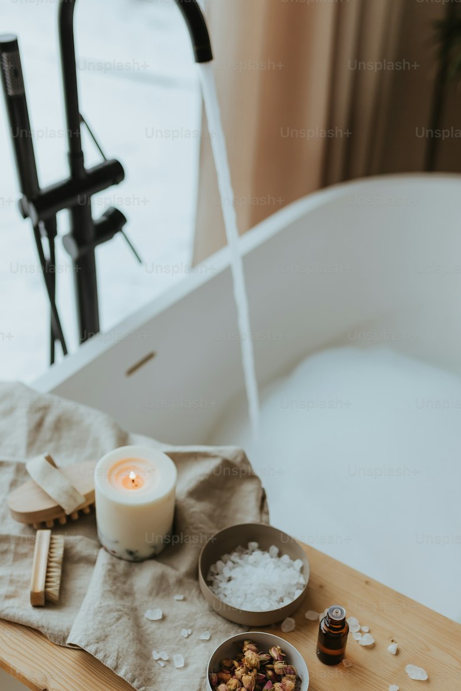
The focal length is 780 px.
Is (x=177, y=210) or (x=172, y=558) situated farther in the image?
(x=177, y=210)

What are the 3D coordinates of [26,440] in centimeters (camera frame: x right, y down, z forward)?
(-30, 14, 112)

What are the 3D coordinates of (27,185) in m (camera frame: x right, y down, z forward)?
(-0.32, -0.25, 1.21)

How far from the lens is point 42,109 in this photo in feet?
10.1

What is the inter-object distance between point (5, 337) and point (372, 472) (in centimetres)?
136

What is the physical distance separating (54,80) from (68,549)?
8.26 feet

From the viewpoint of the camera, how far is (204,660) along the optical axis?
0.86 meters

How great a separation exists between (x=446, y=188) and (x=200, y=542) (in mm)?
1400

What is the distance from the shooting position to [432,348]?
7.05 ft

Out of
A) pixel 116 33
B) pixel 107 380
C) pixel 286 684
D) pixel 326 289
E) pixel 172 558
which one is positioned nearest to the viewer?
pixel 286 684

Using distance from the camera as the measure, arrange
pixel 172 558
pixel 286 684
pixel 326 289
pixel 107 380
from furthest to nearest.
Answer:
1. pixel 326 289
2. pixel 107 380
3. pixel 172 558
4. pixel 286 684

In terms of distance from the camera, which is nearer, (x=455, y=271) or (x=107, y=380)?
(x=107, y=380)

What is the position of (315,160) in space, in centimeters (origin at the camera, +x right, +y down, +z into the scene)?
(26, -57, 241)

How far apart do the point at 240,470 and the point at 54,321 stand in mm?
460

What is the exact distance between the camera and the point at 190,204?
3203 millimetres

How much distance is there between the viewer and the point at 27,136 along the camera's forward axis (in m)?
1.18

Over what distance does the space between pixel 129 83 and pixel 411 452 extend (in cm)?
225

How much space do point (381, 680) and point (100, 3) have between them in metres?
2.66

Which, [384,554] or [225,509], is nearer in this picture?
[225,509]

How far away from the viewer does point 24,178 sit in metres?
1.21

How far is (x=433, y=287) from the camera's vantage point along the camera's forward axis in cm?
218

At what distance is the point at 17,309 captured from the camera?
2.63m

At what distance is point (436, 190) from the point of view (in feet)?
6.84
